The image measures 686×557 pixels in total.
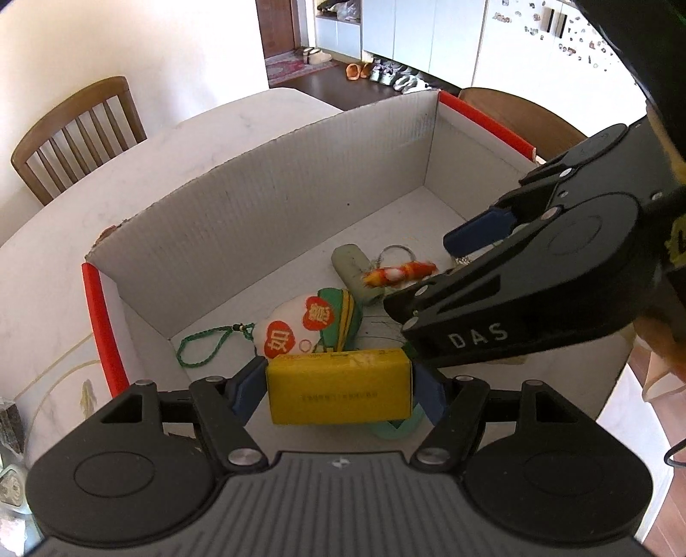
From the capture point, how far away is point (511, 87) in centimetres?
132.9

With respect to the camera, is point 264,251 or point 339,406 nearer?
point 339,406

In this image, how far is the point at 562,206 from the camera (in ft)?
0.305

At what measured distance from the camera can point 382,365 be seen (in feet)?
0.438

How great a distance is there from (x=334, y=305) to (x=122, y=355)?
12.5 centimetres

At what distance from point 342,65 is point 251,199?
105.08 inches

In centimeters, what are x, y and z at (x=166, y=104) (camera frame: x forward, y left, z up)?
(87.9, 61.5, 64.2)

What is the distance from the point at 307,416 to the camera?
13.8 centimetres

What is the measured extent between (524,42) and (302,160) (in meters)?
1.736

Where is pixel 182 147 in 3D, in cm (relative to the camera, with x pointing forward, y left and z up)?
(36.4, 21.1, 18.6)

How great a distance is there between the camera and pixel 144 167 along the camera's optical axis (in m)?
0.349

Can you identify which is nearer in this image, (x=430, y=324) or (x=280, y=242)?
(x=430, y=324)

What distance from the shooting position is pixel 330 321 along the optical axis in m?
0.189

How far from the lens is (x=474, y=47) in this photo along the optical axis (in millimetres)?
1320

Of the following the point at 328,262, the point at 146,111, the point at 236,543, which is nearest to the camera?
the point at 236,543

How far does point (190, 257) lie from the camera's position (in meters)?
0.190

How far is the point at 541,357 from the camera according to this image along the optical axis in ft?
0.689

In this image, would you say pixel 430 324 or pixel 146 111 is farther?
pixel 146 111

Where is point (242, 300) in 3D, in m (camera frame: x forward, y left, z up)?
(0.241, 0.076, -0.012)

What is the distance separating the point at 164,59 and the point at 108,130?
302 millimetres

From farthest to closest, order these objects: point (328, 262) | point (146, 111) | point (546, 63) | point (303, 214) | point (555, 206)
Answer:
1. point (546, 63)
2. point (146, 111)
3. point (328, 262)
4. point (303, 214)
5. point (555, 206)

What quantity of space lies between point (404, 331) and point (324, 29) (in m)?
2.968

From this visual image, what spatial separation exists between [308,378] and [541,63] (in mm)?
1814
